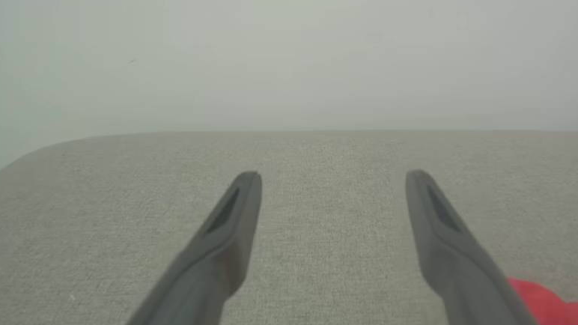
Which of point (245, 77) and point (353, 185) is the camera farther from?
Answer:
point (245, 77)
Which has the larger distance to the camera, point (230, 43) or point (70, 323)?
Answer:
point (230, 43)
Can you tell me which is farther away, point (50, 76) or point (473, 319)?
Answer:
point (50, 76)
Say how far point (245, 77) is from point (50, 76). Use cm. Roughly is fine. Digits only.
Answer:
32
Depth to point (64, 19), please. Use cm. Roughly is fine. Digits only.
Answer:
60
